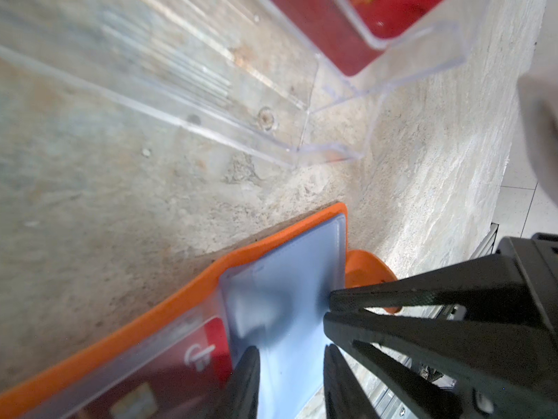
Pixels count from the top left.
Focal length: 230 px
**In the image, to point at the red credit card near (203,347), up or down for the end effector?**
up

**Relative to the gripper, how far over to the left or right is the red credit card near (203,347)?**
left 1.2 inches

